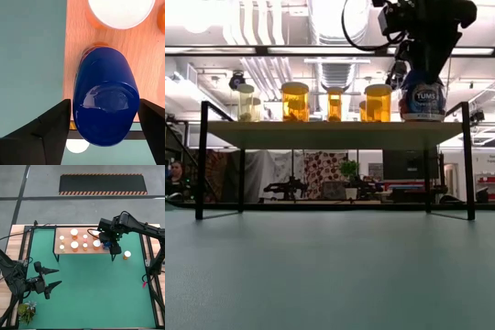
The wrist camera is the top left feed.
Euclidean the blue bottle located at (106, 105)–the spot at (43, 131) ... 4.2cm
further back: the spot at (117, 7) or the spot at (35, 52) ... the spot at (35, 52)
farther one between the spot at (121, 128) and the spot at (18, 55) ... the spot at (18, 55)
the spot at (43, 131) depth ... 6.4cm
the blue bottle located at (106, 105) depth from viewpoint ... 9.1cm
true distance the spot at (18, 55) to the spot at (121, 128) ... 27.4cm
which farther the spot at (105, 23) vs the spot at (37, 121) ... the spot at (105, 23)
